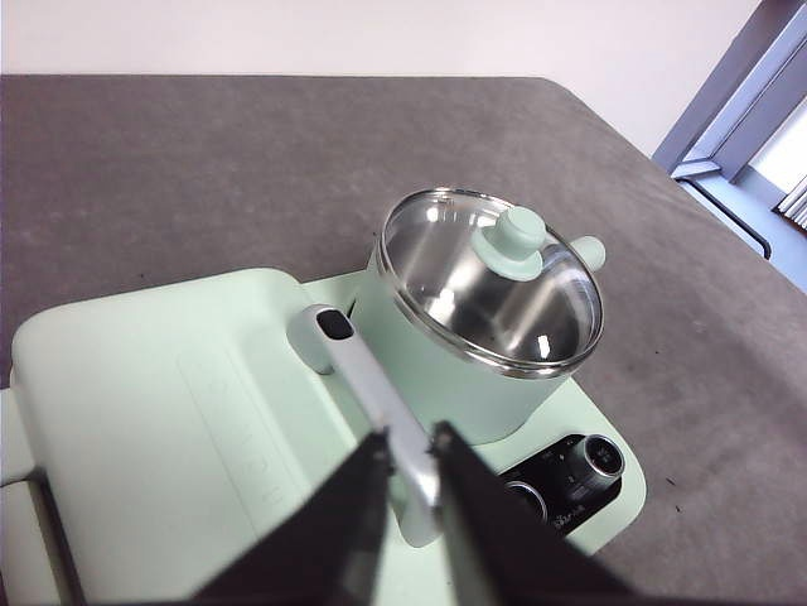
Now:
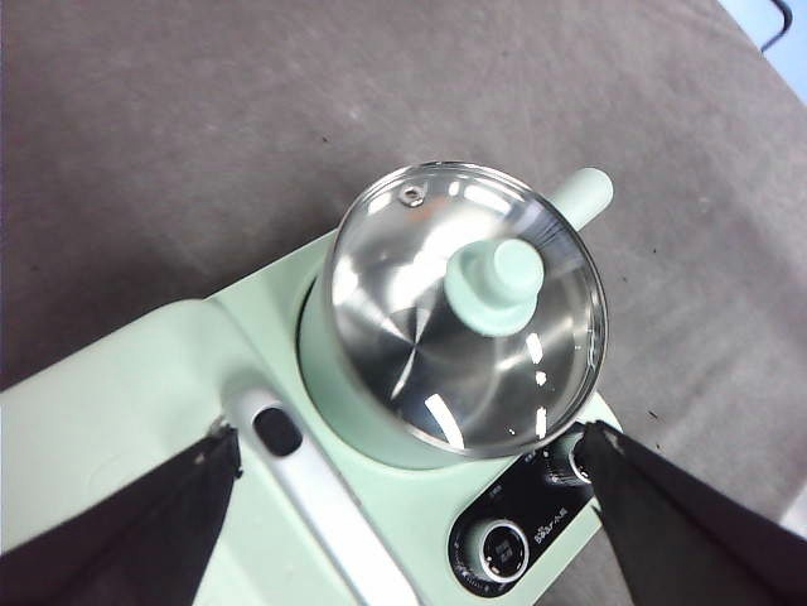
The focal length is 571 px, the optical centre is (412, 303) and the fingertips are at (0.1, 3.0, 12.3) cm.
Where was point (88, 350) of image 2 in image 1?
[188, 283]
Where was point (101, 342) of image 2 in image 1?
[201, 279]
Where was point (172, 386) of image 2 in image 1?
[250, 314]
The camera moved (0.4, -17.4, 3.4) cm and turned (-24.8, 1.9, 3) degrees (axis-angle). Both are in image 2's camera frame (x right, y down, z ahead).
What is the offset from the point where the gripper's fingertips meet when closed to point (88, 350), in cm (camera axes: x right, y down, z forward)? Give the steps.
In image 1: (188, 283)
Lens distortion: small
With the camera's turn undone = (188, 283) rotated by (24.8, -1.9, -3) degrees = (130, 27)
Disparity in y = 27 - 350 = -323 px
Pixels from centre = 27 - 303 = -276 px
Depth = (focal length × move down - pixels from centre × move ahead) / disparity = (571 × (-17.4) - (-276) × 3.4) / (-323) = (-9935.4 - (-938.4)) / (-323) = -8997 / (-323) = 27.9 cm
Right of the camera = (x - centre x) × depth / focal length = (88 - 412) × 27.9 / 571 = -15.8 cm
Down from the camera = (y - centre y) × depth / focal length = (350 - 303) × 27.9 / 571 = 2.3 cm
Offset = (right, down, depth) - fingertips = (-15.8, 2.3, 27.9) - (0.1, 3.0, 12.3) = (-15.9, -0.7, 15.6) cm
If I closed now, would that point be between the fingertips? no
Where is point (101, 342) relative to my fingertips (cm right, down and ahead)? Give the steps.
In image 1: (201, 279)
Lens distortion: small
With the camera's turn undone = (201, 279) rotated by (24.8, -1.9, -3) degrees = (144, 21)
Disparity in y = 21 - 342 = -321 px
Pixels from centre = 21 - 303 = -282 px
Depth = (focal length × move down - pixels from centre × move ahead) / disparity = (571 × (-17.4) - (-282) × 3.4) / (-321) = (-9935.4 - (-958.8)) / (-321) = -8976.6 / (-321) = 28.0 cm
Right of the camera ≈ -15.1 cm
Down from the camera ≈ 1.9 cm
Offset = (right, down, depth) - fingertips = (-15.1, 1.9, 28.0) - (0.1, 3.0, 12.3) = (-15.2, -1.1, 15.7) cm
If I closed now, would that point be between the fingertips? no
